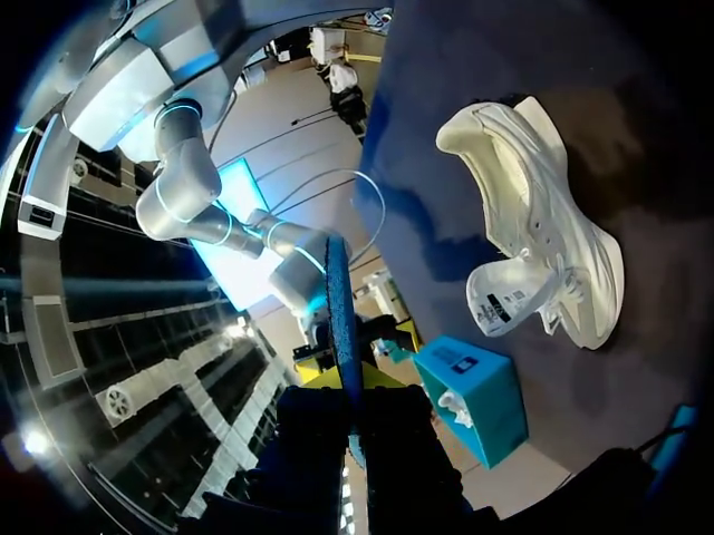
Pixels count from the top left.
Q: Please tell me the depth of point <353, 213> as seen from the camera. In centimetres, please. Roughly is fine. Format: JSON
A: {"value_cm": 226}
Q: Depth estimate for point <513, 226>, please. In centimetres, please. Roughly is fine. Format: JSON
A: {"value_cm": 19}
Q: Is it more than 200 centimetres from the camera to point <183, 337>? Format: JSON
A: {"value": true}
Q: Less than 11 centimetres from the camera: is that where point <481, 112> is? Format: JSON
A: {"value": false}
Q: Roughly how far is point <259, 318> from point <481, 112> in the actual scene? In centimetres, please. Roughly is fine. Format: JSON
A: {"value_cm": 239}
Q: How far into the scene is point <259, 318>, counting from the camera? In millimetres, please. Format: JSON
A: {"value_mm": 2202}
